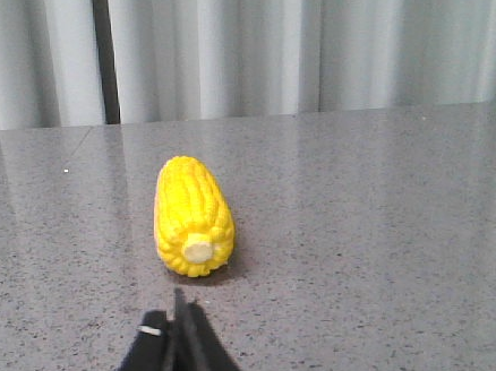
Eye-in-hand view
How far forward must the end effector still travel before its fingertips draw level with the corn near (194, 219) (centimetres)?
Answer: Looks like 21.2 cm.
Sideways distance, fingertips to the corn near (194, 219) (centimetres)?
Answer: About 1.2 cm right, I think.
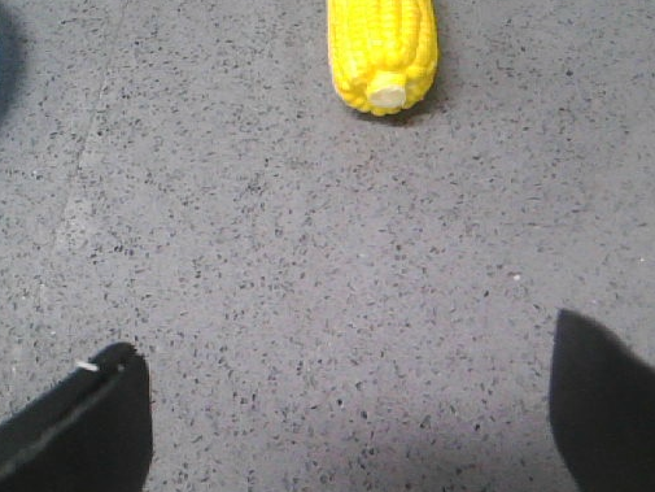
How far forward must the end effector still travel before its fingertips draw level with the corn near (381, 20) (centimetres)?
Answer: Looks like 19.9 cm.
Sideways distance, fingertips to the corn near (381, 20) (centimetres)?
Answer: About 1.3 cm right, I think.
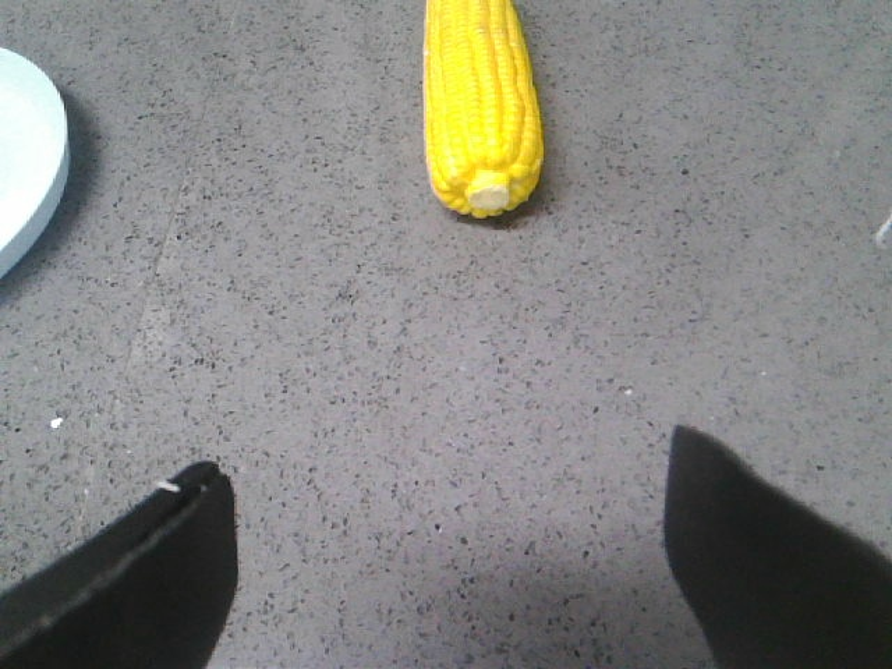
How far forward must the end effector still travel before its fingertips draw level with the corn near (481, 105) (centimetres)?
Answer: Looks like 20.2 cm.
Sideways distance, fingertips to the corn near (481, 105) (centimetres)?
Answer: About 1.2 cm right, I think.
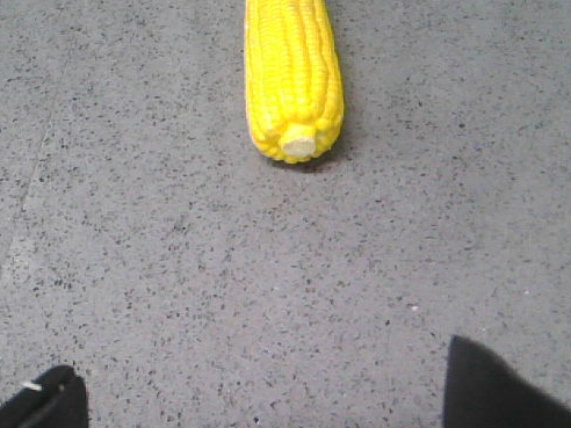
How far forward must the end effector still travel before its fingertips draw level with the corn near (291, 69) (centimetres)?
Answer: Looks like 20.3 cm.
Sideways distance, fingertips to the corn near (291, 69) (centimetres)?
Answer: About 1.2 cm right, I think.
